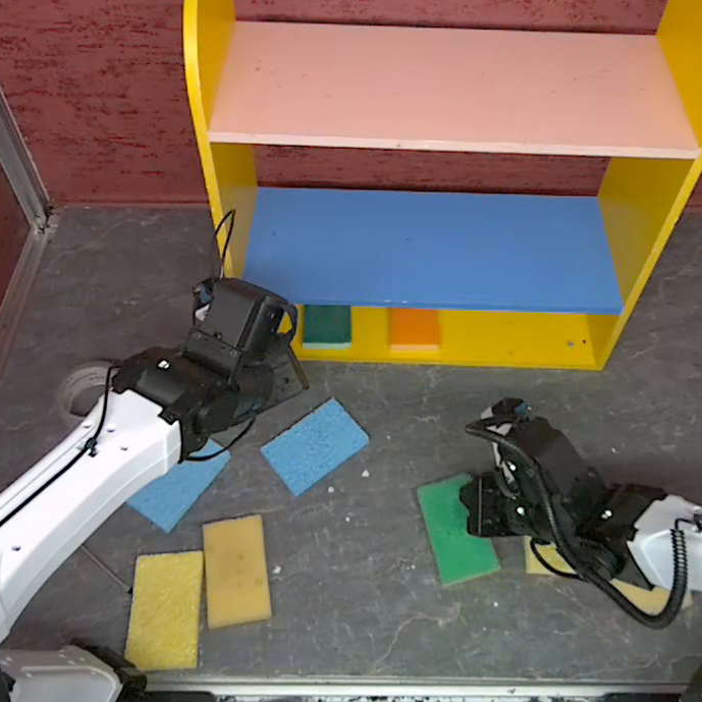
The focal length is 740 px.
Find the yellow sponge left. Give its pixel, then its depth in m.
(165, 634), 0.803 m
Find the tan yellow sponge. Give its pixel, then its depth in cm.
(234, 551), 85.8 cm
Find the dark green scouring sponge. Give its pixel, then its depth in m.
(327, 327), 1.056 m
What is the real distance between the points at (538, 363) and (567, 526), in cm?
38.0
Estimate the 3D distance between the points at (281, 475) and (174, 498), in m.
0.132
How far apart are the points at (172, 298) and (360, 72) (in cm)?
49.0
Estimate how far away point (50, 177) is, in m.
1.228
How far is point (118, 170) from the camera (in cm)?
121.9
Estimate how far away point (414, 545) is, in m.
0.882
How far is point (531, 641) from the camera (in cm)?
81.5
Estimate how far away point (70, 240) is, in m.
1.200
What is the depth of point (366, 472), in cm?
94.0
